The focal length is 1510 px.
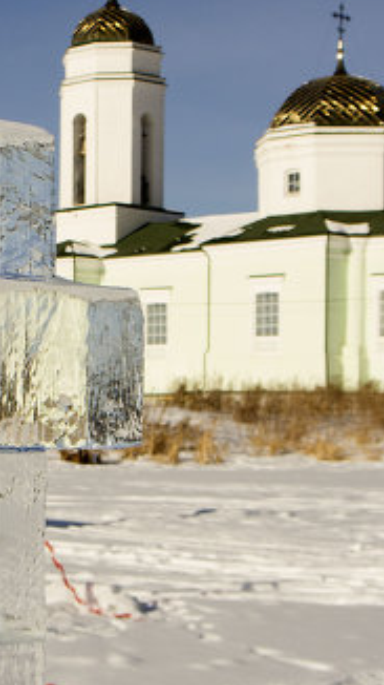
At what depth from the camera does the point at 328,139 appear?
4087 centimetres

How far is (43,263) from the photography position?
298 cm

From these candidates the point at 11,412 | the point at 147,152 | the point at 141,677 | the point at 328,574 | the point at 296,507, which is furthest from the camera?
the point at 147,152

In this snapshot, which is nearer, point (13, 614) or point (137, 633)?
point (13, 614)

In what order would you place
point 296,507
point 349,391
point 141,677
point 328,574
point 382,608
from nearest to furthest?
point 141,677 → point 382,608 → point 328,574 → point 296,507 → point 349,391

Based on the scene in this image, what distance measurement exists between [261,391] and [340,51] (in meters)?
14.3

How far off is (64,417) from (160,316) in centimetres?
3751

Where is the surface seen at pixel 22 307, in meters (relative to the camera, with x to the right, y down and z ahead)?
(-0.31, -0.06, 2.75)

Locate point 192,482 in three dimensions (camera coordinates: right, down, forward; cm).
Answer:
(0, 180, 1945)

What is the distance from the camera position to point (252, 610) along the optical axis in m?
8.74

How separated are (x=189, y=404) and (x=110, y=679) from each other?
24.5m

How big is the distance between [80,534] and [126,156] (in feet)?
99.6

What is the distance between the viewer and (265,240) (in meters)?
38.8

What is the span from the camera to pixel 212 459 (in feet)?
77.5

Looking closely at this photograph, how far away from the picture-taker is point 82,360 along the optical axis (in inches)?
110

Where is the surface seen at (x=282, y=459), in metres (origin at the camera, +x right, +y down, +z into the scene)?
(1.42, 1.83, 23.80)

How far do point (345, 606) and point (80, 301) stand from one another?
21.5ft

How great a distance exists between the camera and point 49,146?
3.02 meters

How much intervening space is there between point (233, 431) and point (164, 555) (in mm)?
15620

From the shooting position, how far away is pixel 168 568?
10691 millimetres

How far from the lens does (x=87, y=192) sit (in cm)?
4301

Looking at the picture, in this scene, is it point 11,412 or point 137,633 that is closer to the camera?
point 11,412

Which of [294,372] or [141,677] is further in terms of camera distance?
[294,372]
